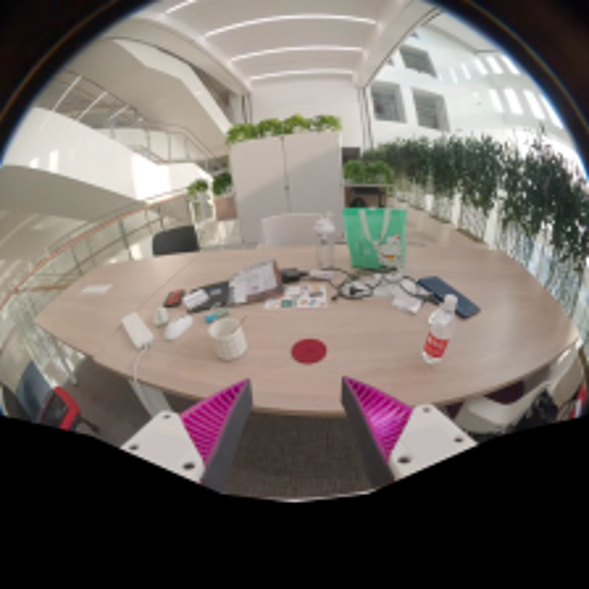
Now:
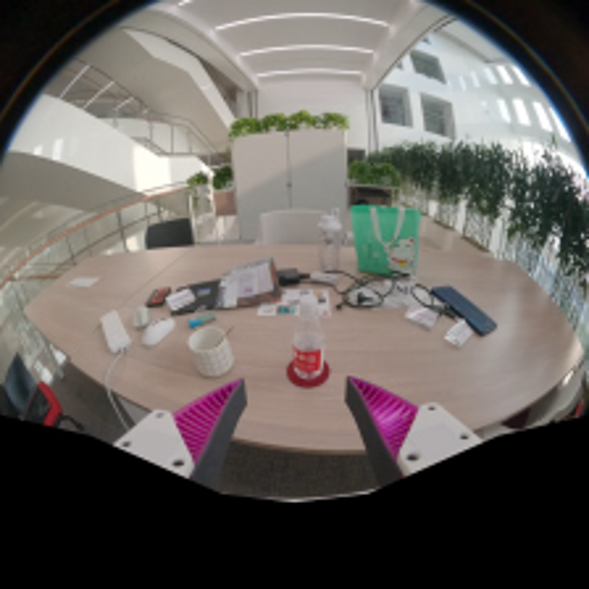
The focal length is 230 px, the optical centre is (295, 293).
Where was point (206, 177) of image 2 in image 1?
[206, 183]
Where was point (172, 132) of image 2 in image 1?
[169, 140]
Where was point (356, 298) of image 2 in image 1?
[349, 290]
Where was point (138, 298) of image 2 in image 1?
[154, 300]
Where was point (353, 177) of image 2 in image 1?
[348, 177]
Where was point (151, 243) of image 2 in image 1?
[157, 250]
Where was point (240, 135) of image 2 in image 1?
[237, 141]
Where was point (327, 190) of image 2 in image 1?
[323, 191]
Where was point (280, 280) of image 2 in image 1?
[282, 278]
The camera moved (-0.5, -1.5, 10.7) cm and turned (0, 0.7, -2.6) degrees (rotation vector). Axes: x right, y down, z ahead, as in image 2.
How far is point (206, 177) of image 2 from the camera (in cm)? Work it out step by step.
In image 1: (206, 183)
Lens distortion: too large to triangulate
Depth ~ 287.1 cm
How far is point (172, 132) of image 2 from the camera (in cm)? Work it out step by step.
In image 1: (169, 140)
Lens distortion: too large to triangulate
Depth ~ 370.1 cm
